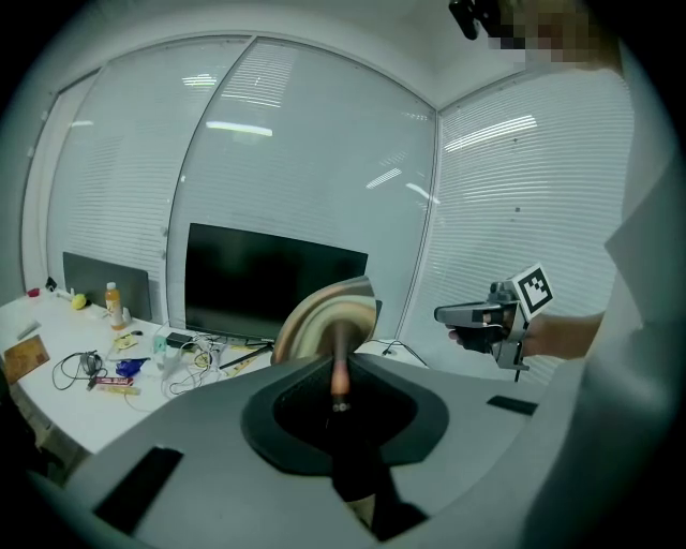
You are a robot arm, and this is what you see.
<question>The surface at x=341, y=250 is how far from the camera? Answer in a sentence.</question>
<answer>The camera is separated from the surface at x=341, y=250 by 54.2 cm.</answer>
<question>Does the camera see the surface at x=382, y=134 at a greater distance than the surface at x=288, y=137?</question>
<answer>Yes</answer>
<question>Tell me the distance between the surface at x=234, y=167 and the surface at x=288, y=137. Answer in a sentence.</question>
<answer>The vector from the surface at x=234, y=167 to the surface at x=288, y=137 has a length of 26.3 cm.</answer>
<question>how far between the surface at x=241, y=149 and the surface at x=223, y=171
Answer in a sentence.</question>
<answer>The actual distance between the surface at x=241, y=149 and the surface at x=223, y=171 is close to 11.6 cm.</answer>
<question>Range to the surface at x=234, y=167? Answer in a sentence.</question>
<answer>The surface at x=234, y=167 sits 50.7 cm from the camera.</answer>
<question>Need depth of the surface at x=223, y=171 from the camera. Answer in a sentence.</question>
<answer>From where the picture was taken, the surface at x=223, y=171 is about 49.4 cm away.</answer>
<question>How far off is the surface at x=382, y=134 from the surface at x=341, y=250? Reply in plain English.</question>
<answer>Straight-line distance, the surface at x=341, y=250 to the surface at x=382, y=134: 71.8 cm.</answer>
